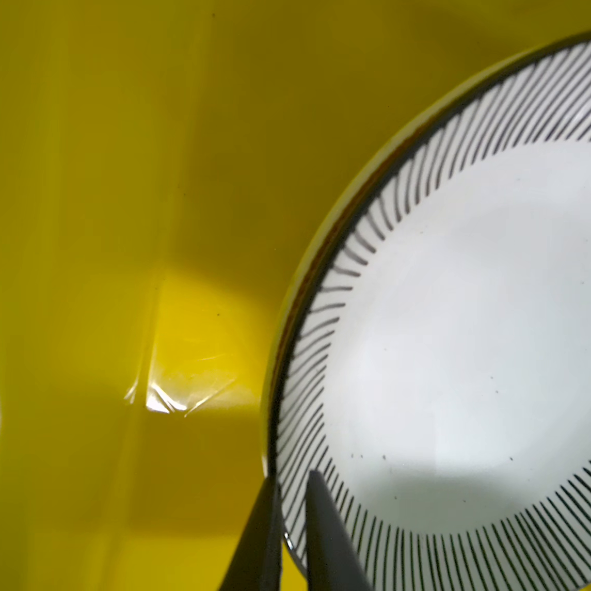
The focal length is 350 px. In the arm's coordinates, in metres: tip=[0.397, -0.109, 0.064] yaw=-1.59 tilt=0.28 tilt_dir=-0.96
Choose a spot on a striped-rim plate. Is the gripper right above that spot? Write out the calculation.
Striped-rim plate: pixel (501, 320)
Spot straight below the gripper: (282, 466)
Error right in the image ≈ 0.088 m
Error up in the image ≈ 0.029 m
Image right, in the arm's axes = (cos(yaw), sin(yaw)) = (cos(-1.59), sin(-1.59)) = (-0.019, -1.000)
Image up, in the arm's axes = (-sin(yaw), cos(yaw)) = (1.000, -0.019)
Move = error right × image right + error up × image up = 0.088 × (-0.019, -1.000) + 0.029 × (1.000, -0.019) = (0.027, -0.089) m
Target = tip + move = (0.397, -0.109) + (0.027, -0.089) = (0.424, -0.198) m
Distance to move = √(0.027² + (-0.089)²) = 0.093 m
Lined up (within 0.02 m)? 0.093 ≥ 0.02, so no
